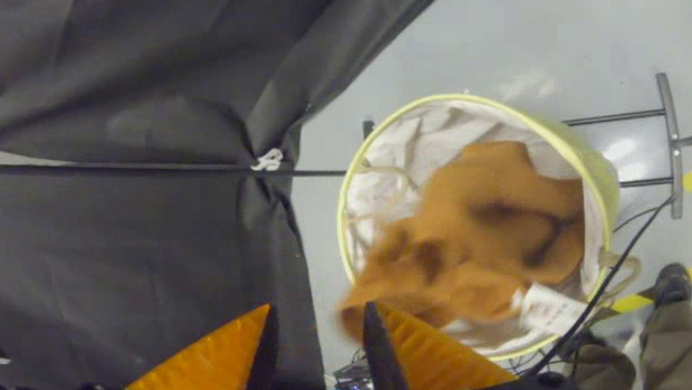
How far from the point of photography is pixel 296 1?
2.788 ft

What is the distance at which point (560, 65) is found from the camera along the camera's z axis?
0.66 metres

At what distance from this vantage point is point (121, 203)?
1021 mm

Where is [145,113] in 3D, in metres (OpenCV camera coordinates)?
(-0.656, -0.297, 1.013)

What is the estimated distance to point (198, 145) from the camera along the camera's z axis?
1283mm

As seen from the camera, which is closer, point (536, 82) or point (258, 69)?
point (536, 82)

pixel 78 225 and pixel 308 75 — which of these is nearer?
pixel 78 225

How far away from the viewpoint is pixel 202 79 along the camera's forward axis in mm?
997

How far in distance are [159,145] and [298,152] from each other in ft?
1.96

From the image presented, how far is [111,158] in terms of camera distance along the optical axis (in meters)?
1.06

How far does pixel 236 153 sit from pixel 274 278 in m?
0.60

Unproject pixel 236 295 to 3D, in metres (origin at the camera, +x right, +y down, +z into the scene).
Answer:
(-0.409, 0.442, 1.271)

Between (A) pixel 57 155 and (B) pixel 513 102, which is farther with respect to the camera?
(A) pixel 57 155

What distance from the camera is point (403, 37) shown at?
1001 millimetres

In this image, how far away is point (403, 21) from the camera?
37.39 inches

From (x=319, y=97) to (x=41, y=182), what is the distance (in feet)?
3.33

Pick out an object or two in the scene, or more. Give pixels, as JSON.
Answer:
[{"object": "garment", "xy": [474, 231]}]

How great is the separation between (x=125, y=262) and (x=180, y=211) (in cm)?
29.1
